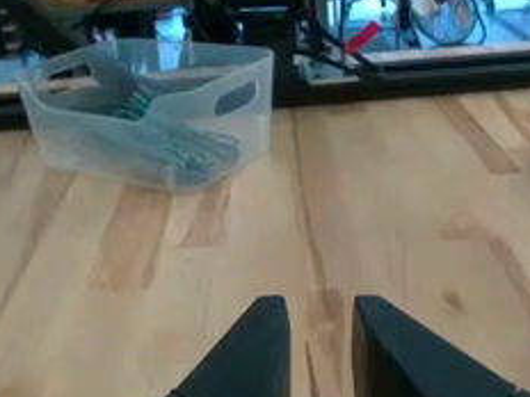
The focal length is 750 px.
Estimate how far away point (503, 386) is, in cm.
7.6
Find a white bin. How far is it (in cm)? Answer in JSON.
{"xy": [154, 119], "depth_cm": 55.2}
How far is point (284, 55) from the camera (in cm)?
73.3
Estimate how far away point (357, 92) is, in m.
0.74
